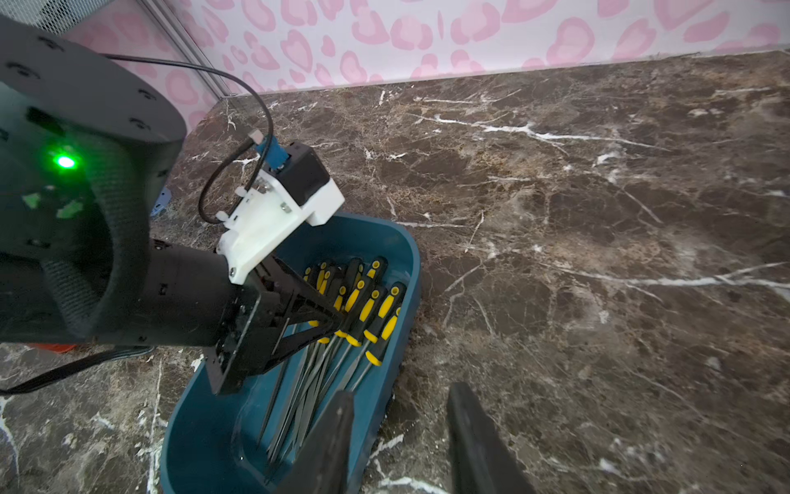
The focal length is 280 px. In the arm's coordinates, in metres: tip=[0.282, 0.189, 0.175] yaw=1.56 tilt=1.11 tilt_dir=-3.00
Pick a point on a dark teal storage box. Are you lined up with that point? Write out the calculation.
Dark teal storage box: at (212, 460)
Going straight down, the gripper lands at: (450, 438)
Error right in the picture ≈ -0.199 m
Error up in the picture ≈ -0.016 m
Picture right, in the arm's axes = (cos(yaw), sin(yaw)) = (cos(1.56), sin(1.56)) = (0.011, 1.000)
Picture up, in the arm's axes = (-sin(yaw), cos(yaw)) = (-1.000, 0.011)
Move = error right × picture right + error up × picture up = -0.199 × (0.011, 1.000) + (-0.016) × (-1.000, 0.011) = (0.014, -0.199) m
Goal = tip + move = (0.282, 0.189) + (0.014, -0.199) = (0.296, -0.010) m
Distance to move = √(0.014² + (-0.199)²) = 0.199 m
Lined up (within 0.02 m)? 0.199 ≥ 0.02, so no
